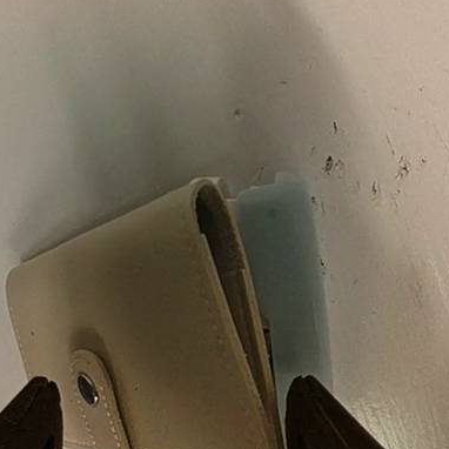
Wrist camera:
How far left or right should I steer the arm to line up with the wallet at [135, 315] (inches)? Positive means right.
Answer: -0.5
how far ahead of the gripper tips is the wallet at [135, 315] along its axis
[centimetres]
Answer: 1.3
